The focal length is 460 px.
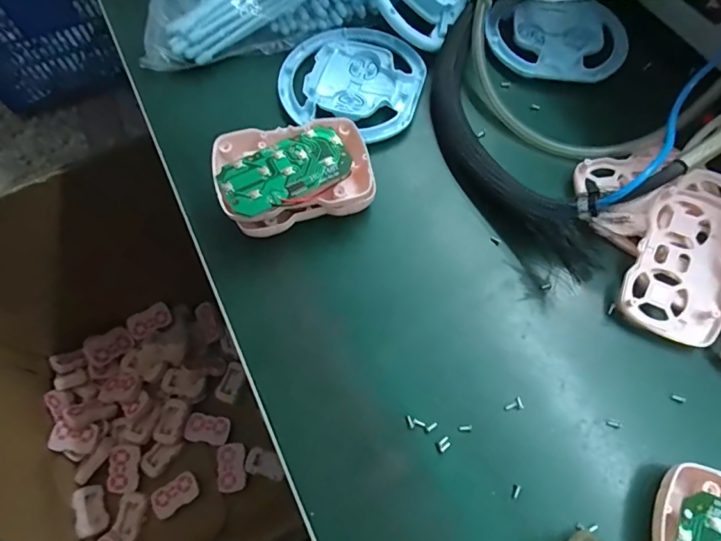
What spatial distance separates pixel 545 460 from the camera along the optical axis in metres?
0.236

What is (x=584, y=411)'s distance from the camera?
24.7 cm

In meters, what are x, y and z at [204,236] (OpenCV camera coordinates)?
(-0.099, -0.022, 0.290)

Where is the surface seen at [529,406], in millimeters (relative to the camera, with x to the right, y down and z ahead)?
(92, 73, 246)

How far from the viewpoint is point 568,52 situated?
338mm

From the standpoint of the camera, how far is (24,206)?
61.1 centimetres

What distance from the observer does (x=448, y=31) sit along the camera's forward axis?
0.334 metres

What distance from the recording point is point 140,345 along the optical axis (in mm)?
966

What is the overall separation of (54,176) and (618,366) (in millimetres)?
670

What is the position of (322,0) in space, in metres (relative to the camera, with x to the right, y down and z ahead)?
(-0.029, -0.205, 0.345)

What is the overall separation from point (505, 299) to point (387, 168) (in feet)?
0.381

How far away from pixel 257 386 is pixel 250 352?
0.020 metres

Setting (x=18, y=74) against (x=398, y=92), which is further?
(x=18, y=74)

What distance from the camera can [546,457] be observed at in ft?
0.776

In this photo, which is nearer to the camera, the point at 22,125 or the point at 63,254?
the point at 63,254

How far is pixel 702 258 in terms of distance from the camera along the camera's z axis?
26.4 cm

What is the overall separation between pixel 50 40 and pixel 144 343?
104.7 centimetres

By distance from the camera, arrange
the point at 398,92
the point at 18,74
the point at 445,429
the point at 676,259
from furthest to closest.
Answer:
the point at 18,74 > the point at 398,92 > the point at 676,259 > the point at 445,429

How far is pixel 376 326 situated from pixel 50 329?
868mm

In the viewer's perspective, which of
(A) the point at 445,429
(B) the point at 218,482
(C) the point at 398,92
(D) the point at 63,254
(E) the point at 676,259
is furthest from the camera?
(B) the point at 218,482

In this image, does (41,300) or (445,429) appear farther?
(41,300)

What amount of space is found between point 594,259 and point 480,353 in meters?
0.096

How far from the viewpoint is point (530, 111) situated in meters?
0.328
